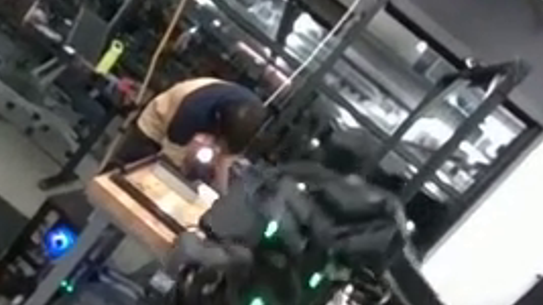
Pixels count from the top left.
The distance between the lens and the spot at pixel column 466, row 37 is 4.24 m.
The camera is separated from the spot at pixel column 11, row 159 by 3.66 m.
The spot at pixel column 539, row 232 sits 4.26 m from the camera.
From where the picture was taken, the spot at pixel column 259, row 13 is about 4.03 m away.
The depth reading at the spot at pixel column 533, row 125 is 4.50 m.
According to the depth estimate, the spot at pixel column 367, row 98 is 4.17 m from the camera.
